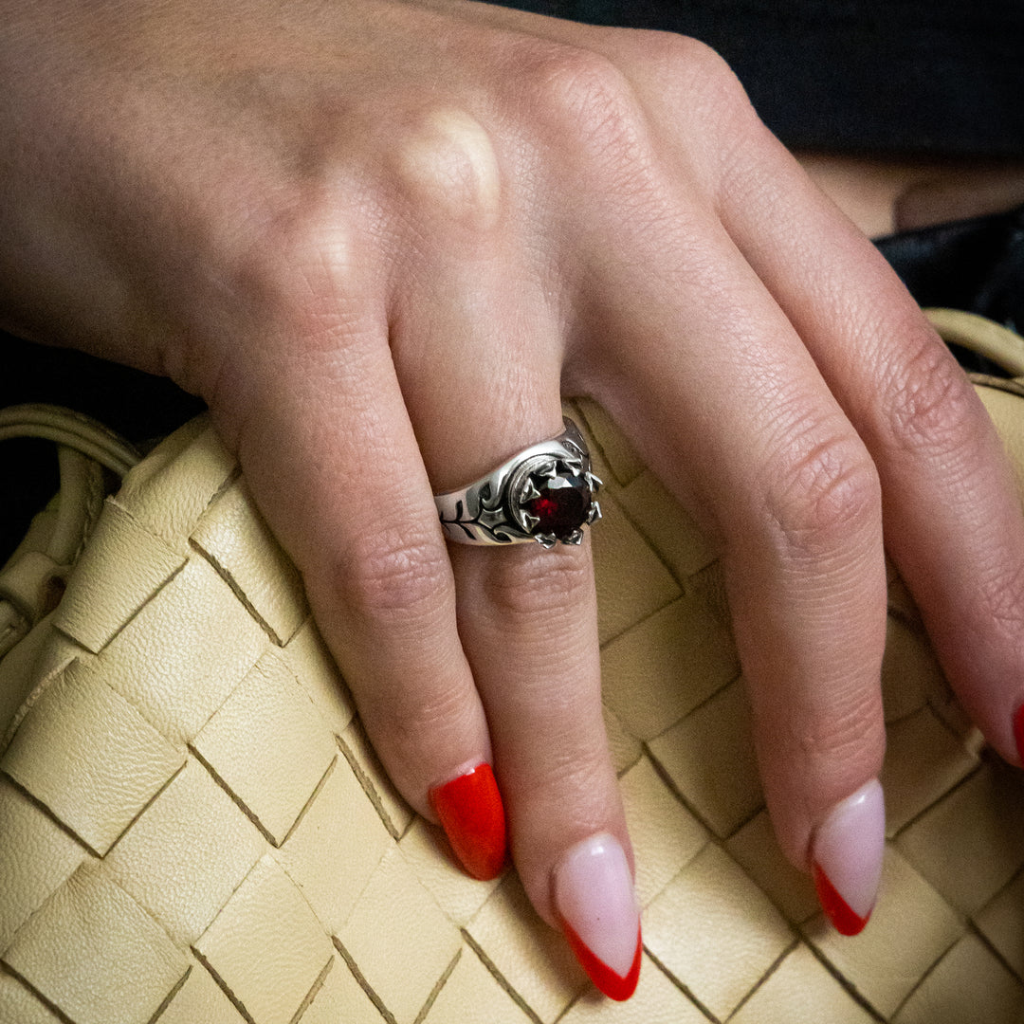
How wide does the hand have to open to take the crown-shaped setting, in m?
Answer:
0.010 m
